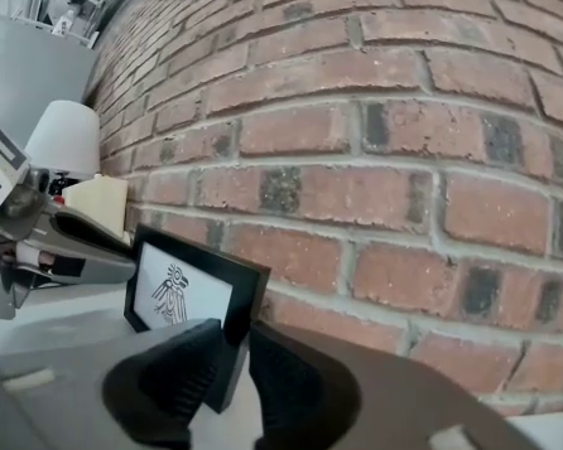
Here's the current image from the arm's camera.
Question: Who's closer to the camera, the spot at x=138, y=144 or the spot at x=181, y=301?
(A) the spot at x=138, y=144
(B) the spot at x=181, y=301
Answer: B

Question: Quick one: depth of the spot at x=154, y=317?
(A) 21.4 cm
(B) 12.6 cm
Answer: B

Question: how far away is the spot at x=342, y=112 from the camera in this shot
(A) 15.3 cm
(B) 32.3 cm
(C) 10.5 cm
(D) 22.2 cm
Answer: A

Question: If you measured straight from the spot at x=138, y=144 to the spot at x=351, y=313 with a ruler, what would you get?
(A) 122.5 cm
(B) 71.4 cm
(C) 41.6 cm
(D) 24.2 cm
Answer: C

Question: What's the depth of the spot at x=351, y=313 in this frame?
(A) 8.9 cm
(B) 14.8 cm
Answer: B

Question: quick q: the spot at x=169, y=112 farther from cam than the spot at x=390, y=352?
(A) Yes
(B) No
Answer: A

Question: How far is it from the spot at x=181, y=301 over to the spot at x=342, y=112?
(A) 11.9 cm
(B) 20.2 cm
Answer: B

